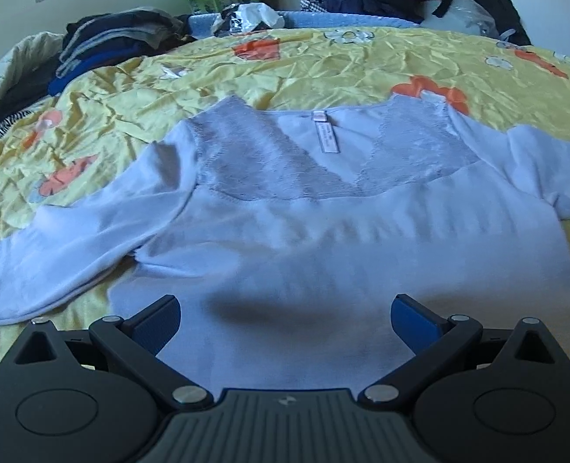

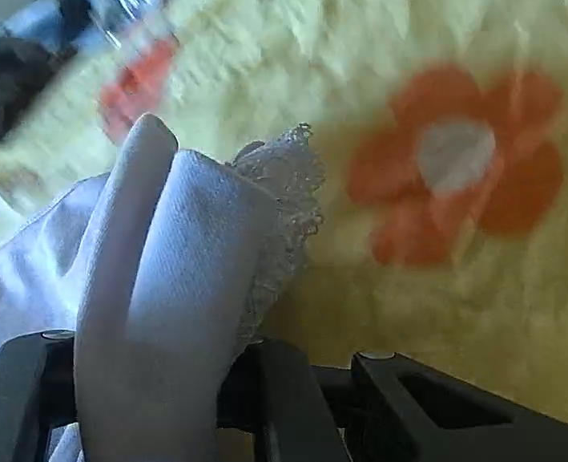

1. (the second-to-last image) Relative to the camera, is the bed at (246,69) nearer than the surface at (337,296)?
nope
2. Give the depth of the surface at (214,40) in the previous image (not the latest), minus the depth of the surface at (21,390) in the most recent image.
52.1 centimetres
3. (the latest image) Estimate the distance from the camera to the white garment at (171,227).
roughly 10.5 centimetres
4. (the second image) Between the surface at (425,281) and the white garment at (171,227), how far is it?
roughly 11.1 centimetres
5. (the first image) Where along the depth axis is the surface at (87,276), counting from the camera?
roughly 18.7 centimetres
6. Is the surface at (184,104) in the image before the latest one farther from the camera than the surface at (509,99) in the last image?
yep
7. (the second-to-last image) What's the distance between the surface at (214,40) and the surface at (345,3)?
roughly 91.0 centimetres
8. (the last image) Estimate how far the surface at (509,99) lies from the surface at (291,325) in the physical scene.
roughly 11.7 centimetres
